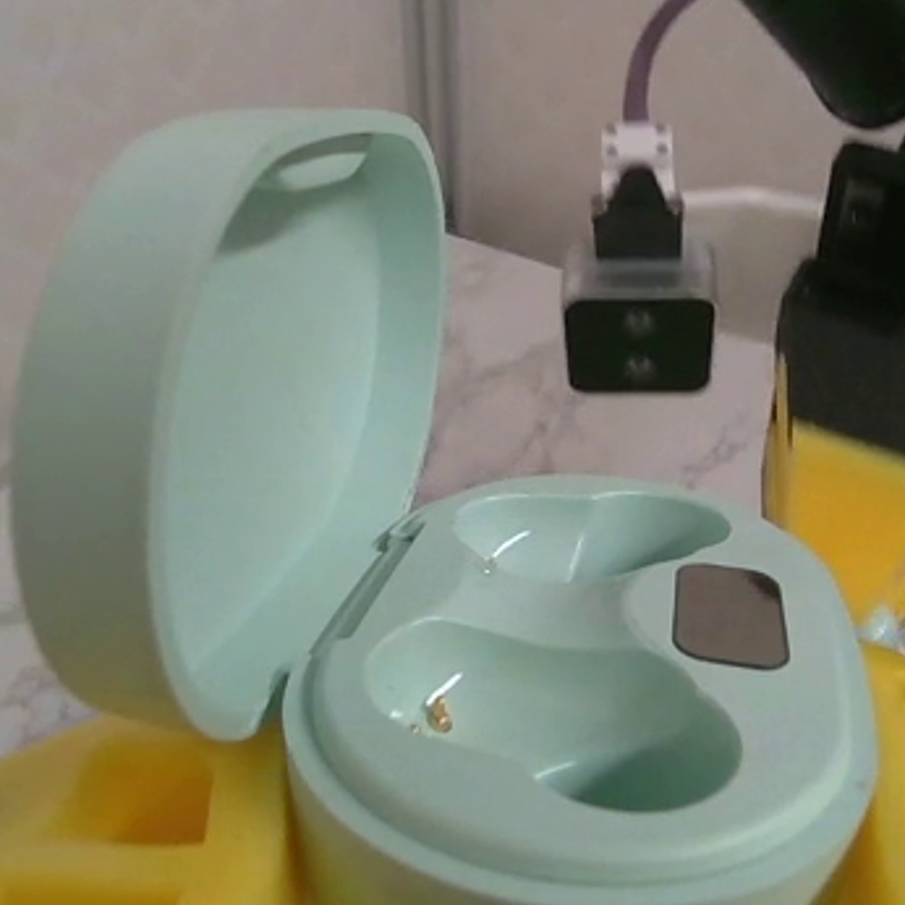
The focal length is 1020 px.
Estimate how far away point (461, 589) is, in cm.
7.9
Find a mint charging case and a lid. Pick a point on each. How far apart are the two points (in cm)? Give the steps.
Mint charging case: at (571, 702), depth ≈ 7.1 cm
Lid: at (234, 354), depth ≈ 7.4 cm
Offset in the image plane ≈ 3.5 cm
Depth offset = 7.4 - 7.1 = 0.3 cm
Straight-line distance = √(offset in the image plane² + depth offset²) = √(3.5² + 0.3²) = 3.5 cm
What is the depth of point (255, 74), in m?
0.714
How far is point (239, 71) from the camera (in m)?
0.701
